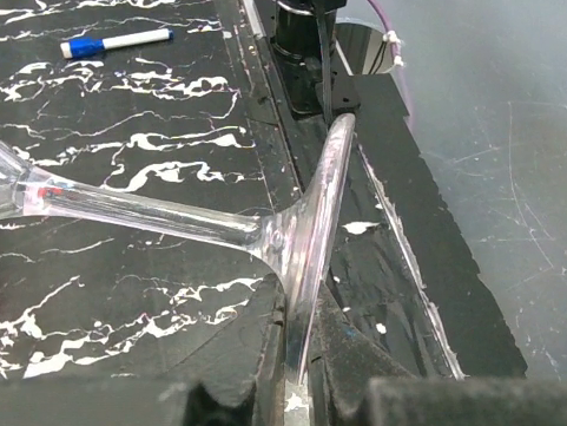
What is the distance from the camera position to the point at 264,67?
1.756 feet

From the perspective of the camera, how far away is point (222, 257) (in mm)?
399

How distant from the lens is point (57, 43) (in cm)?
53.9

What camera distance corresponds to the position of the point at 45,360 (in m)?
0.346

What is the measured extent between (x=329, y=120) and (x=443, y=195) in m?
0.127

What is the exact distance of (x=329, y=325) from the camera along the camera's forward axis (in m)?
0.104

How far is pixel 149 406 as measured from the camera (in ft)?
0.107

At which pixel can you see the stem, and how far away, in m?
[157,220], 0.138 m

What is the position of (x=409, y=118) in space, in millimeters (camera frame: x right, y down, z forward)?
(125, -93, 501)

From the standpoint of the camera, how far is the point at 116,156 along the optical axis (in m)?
0.454

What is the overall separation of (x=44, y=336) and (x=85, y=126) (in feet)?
0.662

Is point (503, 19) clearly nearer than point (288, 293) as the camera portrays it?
No

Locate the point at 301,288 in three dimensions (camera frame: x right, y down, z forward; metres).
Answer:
(0.004, 0.017, 0.117)

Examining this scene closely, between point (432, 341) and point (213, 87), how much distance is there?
316mm

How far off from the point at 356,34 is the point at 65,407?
0.592 metres

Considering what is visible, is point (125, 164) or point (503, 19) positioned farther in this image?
point (503, 19)

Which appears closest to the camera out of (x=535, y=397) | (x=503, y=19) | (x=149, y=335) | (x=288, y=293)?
(x=535, y=397)

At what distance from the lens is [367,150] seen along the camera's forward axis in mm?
473
